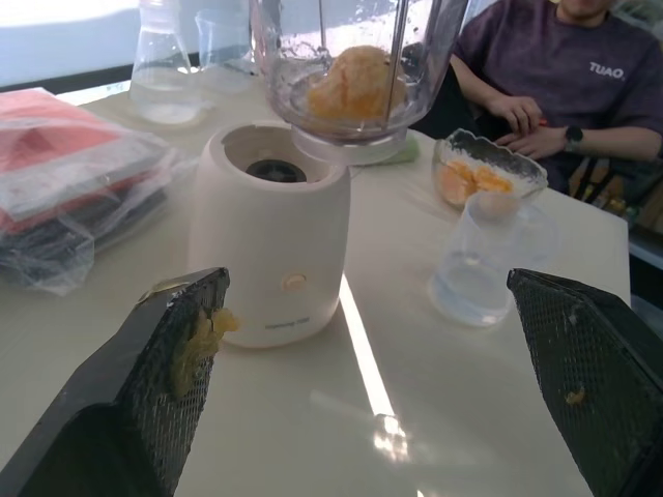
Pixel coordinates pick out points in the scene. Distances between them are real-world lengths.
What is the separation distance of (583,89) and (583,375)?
118.3 centimetres

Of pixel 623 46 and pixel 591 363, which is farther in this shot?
pixel 623 46

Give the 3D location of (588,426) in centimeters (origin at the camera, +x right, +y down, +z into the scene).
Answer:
(4.6, 3.1, 7.1)

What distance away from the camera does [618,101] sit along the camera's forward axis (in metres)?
1.016

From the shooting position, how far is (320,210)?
28.8cm

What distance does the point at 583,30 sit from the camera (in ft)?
3.238

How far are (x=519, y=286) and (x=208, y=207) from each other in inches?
9.03

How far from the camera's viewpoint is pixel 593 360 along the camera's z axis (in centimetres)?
7.0

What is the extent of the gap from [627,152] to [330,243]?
3.339 ft

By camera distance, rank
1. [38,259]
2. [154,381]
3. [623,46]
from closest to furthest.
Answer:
[154,381]
[38,259]
[623,46]

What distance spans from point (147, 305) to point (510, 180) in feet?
2.028

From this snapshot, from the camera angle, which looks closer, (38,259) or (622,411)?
(622,411)

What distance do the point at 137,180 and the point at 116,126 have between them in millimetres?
100

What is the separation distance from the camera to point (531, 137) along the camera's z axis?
100.8 centimetres

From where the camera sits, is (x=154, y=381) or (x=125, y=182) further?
(x=125, y=182)

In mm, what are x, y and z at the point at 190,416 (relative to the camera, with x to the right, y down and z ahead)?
(-26, 31, 77)

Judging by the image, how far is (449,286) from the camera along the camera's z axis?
427 mm

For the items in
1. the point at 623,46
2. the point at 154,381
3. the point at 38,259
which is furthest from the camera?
the point at 623,46

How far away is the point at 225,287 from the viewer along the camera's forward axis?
98 mm

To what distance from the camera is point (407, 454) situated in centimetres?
30.4

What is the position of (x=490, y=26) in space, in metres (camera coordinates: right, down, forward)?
(0.433, -0.604, 1.093)

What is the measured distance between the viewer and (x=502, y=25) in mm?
1064

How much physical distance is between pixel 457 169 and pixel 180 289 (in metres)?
0.548
